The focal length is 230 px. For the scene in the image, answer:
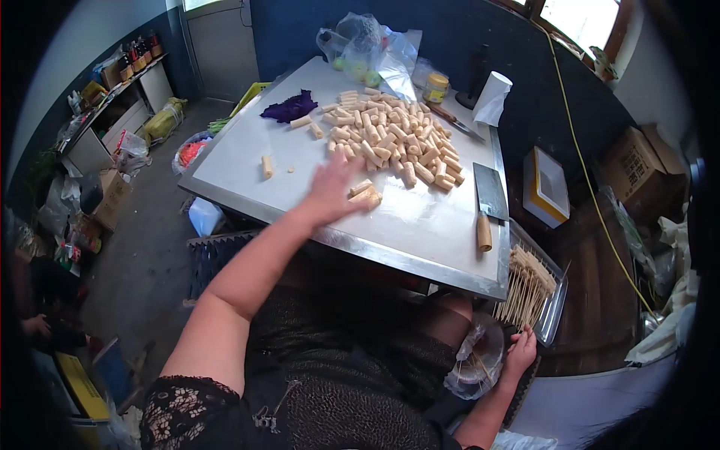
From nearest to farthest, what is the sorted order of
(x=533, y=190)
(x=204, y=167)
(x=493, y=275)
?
(x=493, y=275), (x=204, y=167), (x=533, y=190)

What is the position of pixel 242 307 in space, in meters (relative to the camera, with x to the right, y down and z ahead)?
(-0.164, 0.129, 0.284)

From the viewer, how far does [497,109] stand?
0.590 m

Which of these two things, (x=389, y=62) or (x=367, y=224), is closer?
(x=367, y=224)

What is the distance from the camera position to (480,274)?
44.0 cm

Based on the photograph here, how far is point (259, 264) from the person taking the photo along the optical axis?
1.022 feet

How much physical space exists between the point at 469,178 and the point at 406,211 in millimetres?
229

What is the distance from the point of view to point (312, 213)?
382mm

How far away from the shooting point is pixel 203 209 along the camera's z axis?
72.1 cm

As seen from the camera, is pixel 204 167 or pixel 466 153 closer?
pixel 204 167

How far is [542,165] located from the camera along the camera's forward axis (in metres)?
0.902

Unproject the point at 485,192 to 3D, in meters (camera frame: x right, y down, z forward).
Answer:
(0.344, -0.067, 0.548)

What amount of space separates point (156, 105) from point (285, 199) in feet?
6.015

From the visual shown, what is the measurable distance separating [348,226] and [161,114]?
1714 millimetres

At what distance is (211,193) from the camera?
0.482m

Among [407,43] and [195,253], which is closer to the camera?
[195,253]

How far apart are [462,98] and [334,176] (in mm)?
705

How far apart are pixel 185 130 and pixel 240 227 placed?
4.201ft

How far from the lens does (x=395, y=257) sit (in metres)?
0.443

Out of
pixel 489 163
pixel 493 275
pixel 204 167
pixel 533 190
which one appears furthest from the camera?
pixel 533 190

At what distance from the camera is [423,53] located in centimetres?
73.5

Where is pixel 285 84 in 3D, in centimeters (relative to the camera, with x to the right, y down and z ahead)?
(-26.5, -49.3, 72.3)

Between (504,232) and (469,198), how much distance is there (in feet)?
0.421
